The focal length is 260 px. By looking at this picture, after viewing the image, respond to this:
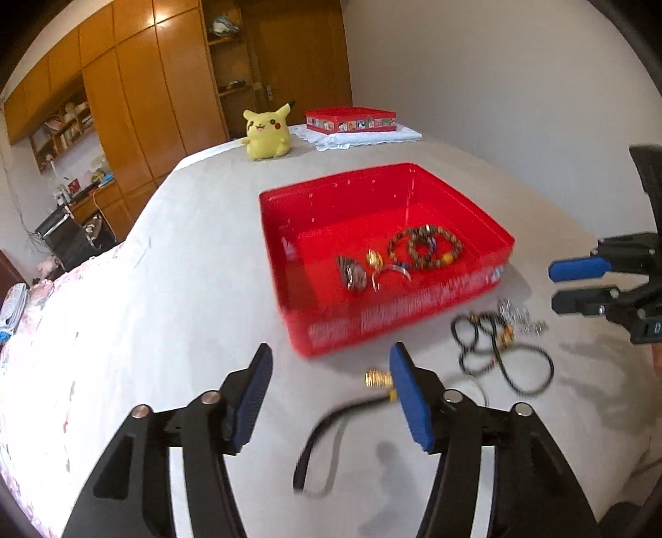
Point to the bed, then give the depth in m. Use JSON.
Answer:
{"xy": [166, 290], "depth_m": 0.311}

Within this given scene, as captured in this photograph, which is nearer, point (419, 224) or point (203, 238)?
point (419, 224)

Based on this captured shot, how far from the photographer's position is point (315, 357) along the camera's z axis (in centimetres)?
22.5

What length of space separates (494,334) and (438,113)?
1.594m

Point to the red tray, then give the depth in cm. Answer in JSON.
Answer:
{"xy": [290, 232], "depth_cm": 36.9}

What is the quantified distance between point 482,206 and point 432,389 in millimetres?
419

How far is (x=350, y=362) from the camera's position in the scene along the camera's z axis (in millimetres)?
219

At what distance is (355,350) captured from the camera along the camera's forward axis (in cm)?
22.7

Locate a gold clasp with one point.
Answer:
(394,395)

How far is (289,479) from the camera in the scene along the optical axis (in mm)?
149

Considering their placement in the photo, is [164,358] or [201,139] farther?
[201,139]

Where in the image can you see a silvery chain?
(517,319)

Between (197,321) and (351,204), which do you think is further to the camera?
(351,204)

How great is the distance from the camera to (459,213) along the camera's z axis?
0.991ft

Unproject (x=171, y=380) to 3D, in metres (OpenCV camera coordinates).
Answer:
(-0.168, 0.104, 0.214)

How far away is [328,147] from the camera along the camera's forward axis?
659mm

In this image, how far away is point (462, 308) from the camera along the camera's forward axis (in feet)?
0.801

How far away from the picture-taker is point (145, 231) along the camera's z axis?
45.8 cm

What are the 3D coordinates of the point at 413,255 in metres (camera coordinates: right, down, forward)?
(0.100, -0.032, 0.300)

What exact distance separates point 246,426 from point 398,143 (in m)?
0.786

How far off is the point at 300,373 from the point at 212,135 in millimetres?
2119
